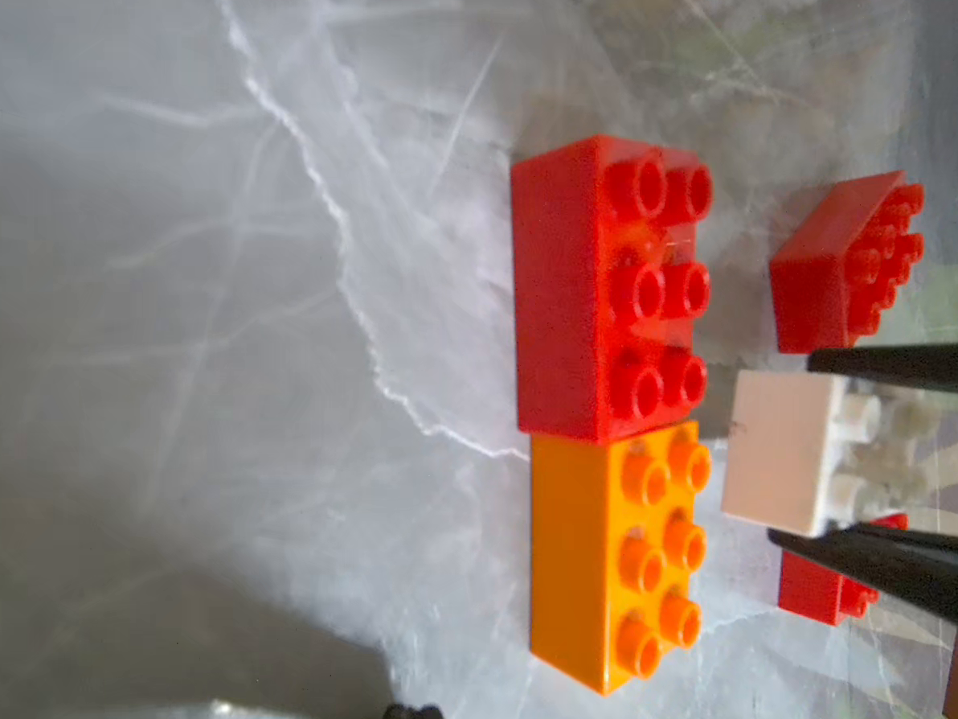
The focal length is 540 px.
What's the grasp width for the block at (614,200)?
a: 37 millimeters b: 19 millimeters c: 10 millimeters d: 73 millimeters
a
please estimate depth for the block at (614,200)
a: 10 millimeters b: 90 millimeters c: 20 millimeters d: 42 millimeters
b
